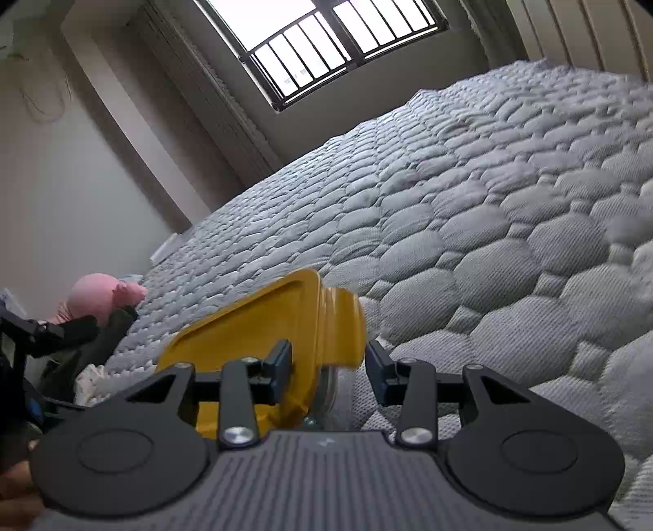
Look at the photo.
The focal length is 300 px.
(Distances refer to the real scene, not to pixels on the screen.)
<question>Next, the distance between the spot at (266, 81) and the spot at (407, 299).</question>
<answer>217 cm.</answer>
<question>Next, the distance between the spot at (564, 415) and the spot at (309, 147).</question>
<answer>219 cm.</answer>
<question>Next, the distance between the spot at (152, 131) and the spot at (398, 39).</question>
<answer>172 cm.</answer>
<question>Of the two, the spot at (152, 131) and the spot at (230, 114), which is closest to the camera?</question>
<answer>The spot at (152, 131).</answer>
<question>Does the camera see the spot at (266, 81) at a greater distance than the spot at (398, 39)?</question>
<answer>Yes.</answer>
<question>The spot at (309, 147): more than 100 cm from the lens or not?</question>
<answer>Yes.</answer>
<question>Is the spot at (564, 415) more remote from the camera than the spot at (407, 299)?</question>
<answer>No.</answer>
